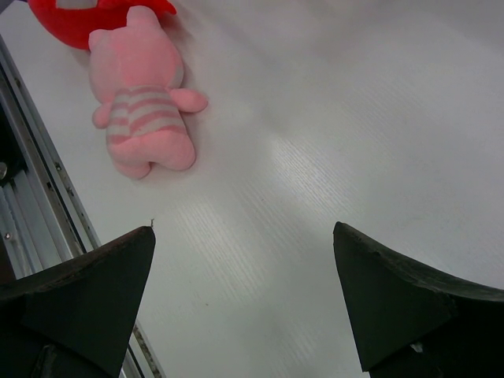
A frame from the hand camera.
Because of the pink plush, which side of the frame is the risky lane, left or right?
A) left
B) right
A
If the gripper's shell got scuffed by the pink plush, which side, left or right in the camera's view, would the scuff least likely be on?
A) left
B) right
B
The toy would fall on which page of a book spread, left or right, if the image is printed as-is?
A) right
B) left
B
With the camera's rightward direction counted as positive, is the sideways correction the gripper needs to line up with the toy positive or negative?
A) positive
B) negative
B
